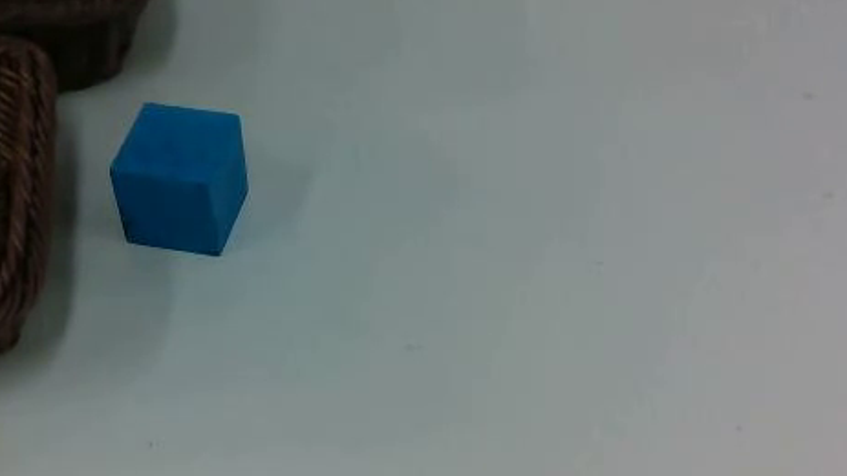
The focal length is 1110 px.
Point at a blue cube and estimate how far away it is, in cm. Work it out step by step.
Position in the image: (178, 169)
Edge pixels: (170, 248), (187, 108)
Span in pixels = sqrt((187 - 170)^2 + (248 - 108)^2) = 141 px
Actual span: about 6.7 cm
Depth = focal length * actual span / span in pixels = 1110 * 6.7 / 141 = 52.7 cm
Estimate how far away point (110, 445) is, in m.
0.471
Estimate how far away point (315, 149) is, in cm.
58.4
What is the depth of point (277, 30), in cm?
65.3
